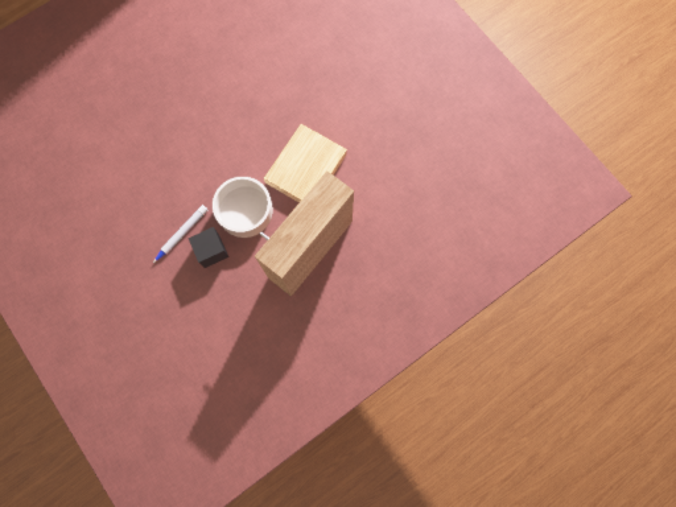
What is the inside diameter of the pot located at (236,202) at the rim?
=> Roughly 100 mm
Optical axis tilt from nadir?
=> Roughly 14 degrees
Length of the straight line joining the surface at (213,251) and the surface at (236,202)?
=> Roughly 123 mm
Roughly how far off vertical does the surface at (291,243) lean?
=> Roughly 90 degrees
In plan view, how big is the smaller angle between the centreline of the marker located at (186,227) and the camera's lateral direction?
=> Roughly 50 degrees
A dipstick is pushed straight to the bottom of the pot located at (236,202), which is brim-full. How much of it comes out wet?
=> Roughly 39 mm
